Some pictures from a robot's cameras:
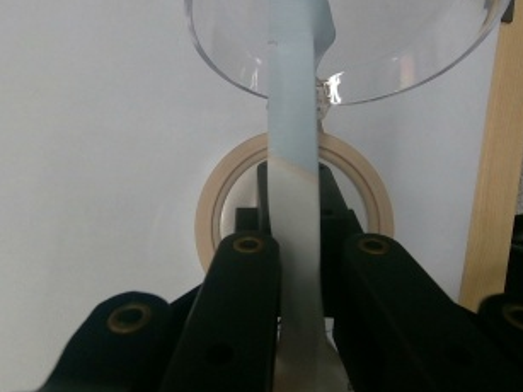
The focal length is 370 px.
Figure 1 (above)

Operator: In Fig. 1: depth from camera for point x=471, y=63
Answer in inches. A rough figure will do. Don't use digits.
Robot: ten inches
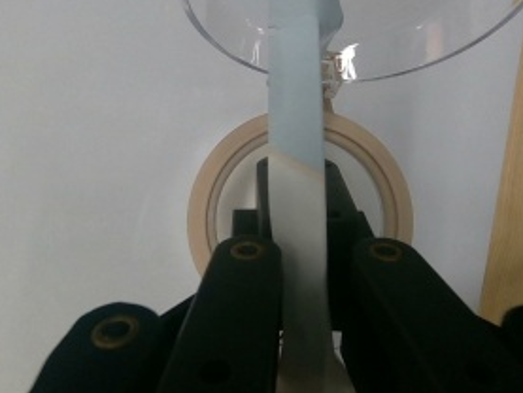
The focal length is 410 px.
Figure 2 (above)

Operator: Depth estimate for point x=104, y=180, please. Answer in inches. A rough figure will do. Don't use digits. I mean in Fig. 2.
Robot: nine inches
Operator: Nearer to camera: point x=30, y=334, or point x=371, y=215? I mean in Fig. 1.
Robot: point x=371, y=215
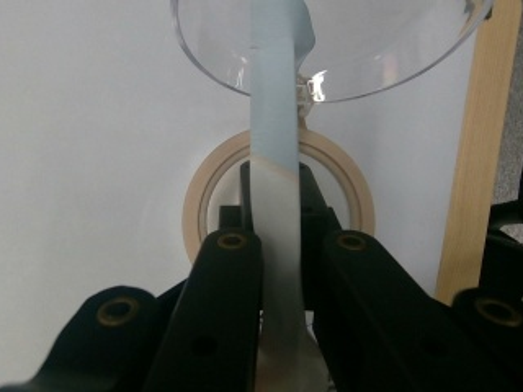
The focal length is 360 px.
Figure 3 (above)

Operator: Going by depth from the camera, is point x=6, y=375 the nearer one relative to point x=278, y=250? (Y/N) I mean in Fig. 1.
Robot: N
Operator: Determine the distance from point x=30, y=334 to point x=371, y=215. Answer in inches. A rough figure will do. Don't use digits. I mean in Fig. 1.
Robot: eight inches
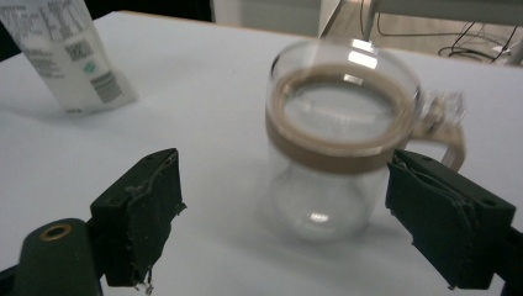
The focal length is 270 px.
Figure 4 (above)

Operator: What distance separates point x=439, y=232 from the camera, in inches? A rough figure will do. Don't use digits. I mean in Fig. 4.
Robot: three inches
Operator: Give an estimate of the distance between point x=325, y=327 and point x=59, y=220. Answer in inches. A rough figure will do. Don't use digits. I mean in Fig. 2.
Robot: seven inches
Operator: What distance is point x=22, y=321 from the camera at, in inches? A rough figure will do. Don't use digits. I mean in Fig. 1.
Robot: nine inches
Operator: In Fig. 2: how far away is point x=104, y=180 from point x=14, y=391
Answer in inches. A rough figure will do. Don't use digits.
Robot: five inches
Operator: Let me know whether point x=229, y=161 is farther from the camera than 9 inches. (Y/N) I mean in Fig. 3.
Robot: N
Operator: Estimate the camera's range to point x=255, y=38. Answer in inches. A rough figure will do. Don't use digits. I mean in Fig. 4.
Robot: seventeen inches
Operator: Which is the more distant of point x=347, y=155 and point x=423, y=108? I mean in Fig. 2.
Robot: point x=423, y=108
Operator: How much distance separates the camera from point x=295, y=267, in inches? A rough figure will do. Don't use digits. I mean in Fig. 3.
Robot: three inches
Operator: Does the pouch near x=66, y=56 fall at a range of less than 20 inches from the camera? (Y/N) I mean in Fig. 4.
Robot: Y
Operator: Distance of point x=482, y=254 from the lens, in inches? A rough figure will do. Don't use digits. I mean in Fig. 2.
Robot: ten inches
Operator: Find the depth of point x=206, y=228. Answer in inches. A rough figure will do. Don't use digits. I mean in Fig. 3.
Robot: six inches
